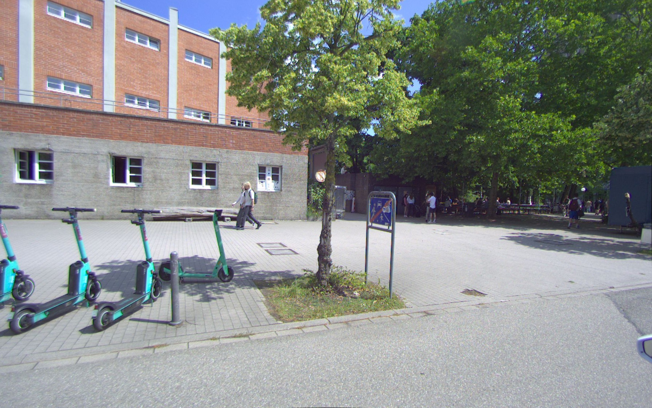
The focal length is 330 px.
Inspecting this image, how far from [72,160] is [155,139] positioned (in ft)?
9.91

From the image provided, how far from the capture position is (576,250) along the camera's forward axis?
415 inches

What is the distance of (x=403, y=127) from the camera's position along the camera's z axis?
5359 millimetres

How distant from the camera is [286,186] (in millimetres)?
16298

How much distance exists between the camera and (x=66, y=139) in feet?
41.6

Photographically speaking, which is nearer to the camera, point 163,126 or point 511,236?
point 511,236

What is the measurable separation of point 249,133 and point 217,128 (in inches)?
55.5

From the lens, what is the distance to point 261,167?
1609 cm

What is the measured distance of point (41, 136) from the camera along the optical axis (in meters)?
12.4

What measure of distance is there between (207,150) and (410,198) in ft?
49.2

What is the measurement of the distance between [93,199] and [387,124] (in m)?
12.8

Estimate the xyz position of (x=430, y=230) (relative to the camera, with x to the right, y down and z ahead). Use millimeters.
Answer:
(4258, 944, 13906)

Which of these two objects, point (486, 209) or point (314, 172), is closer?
point (314, 172)

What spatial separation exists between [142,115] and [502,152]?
1711 cm

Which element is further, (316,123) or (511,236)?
(511,236)

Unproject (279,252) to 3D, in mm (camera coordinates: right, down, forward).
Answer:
(-1159, 1045, 7881)

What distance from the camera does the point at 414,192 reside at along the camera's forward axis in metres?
28.5

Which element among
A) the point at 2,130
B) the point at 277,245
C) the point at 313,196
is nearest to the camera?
the point at 277,245

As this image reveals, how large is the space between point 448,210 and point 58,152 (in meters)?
26.2

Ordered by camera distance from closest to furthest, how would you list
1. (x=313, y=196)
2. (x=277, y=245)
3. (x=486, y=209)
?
(x=277, y=245) → (x=313, y=196) → (x=486, y=209)

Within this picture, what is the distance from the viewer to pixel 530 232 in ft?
47.2

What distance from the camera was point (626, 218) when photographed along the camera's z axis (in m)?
14.6

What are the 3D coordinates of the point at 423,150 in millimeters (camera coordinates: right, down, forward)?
(5541, -3129, 19501)
